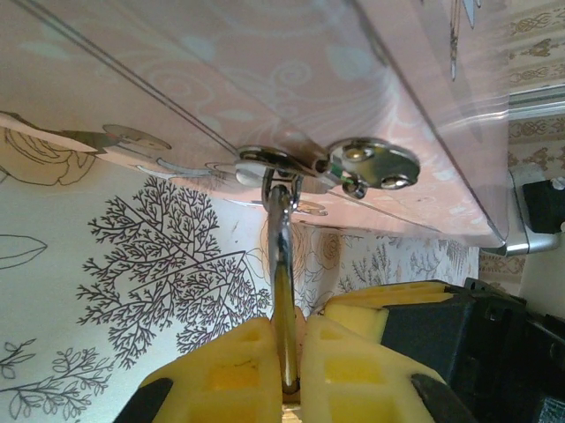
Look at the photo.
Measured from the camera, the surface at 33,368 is eight centimetres away.
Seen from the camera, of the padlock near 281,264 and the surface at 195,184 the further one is the surface at 195,184.
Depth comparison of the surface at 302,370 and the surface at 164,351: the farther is the surface at 164,351.
